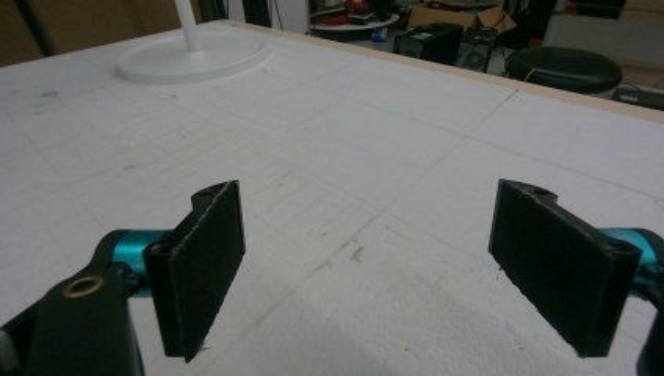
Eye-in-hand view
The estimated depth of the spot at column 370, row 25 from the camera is 255 cm.
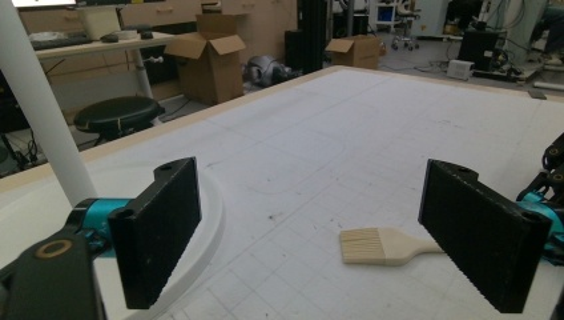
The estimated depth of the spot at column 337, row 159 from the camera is 33 cm.
